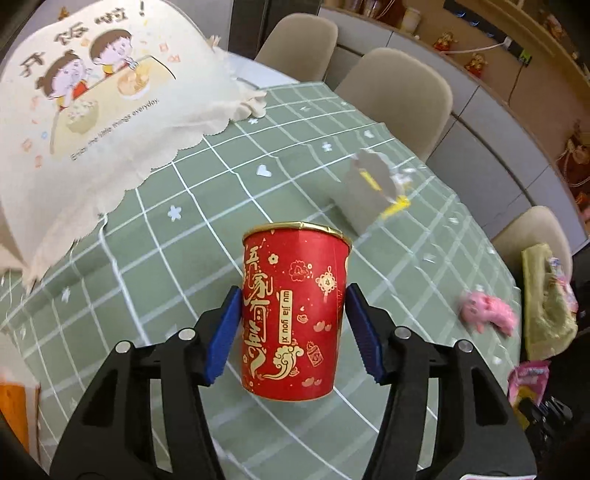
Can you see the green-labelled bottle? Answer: No
Compare the table located at <155, 258> with point <452, 143>: which one is closer to the camera? It may not be in the frame, in which case answer "null". Answer: table located at <155, 258>
